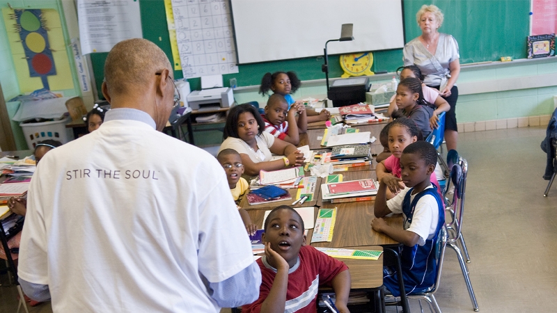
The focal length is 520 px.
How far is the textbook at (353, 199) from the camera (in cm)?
267.4
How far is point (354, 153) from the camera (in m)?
3.389
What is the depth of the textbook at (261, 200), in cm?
281.2
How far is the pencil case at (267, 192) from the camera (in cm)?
286.5
